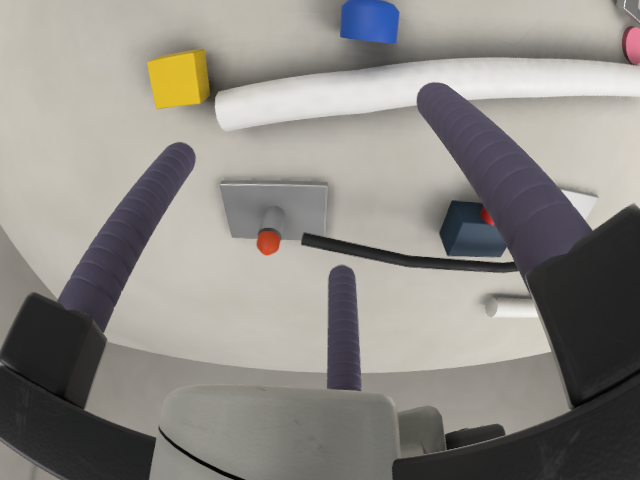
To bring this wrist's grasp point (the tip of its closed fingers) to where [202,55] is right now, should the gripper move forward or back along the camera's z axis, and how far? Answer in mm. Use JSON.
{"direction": "forward", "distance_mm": 73}

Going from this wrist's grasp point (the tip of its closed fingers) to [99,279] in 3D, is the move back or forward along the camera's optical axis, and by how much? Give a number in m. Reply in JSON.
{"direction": "back", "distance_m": 0.075}

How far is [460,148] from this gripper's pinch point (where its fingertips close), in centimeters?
8.1

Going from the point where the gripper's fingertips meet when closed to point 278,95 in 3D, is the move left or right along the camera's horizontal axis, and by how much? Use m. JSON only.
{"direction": "left", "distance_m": 0.034}

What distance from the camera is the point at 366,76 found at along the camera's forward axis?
217 mm

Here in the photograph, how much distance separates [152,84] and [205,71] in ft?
0.17

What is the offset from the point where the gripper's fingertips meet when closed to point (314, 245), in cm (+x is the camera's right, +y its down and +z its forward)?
(-0.4, 3.4, 15.9)

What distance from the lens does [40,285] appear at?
118.9cm

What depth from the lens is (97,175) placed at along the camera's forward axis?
1.058 ft

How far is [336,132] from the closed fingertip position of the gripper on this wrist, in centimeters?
17.5

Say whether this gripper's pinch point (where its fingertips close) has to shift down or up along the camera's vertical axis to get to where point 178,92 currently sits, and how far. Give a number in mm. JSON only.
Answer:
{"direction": "up", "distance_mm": 106}

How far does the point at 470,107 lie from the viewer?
72 millimetres

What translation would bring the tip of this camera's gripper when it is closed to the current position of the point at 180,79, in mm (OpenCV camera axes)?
(-123, -115, 72)

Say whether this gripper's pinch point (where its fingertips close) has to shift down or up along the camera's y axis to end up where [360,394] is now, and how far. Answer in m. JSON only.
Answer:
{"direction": "down", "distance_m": 0.053}

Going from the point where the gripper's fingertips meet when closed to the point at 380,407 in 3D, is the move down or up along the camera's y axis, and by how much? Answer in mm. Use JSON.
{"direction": "down", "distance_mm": 54}

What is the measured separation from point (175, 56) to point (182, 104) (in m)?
0.05

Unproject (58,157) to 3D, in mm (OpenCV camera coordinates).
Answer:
(-392, -124, 295)

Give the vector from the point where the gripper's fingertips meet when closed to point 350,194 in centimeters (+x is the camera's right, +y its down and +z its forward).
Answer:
(3.9, -2.7, 20.8)

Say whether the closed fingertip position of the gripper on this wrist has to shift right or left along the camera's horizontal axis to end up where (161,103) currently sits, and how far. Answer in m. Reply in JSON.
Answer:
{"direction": "left", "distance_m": 0.148}

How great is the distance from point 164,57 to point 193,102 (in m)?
0.05
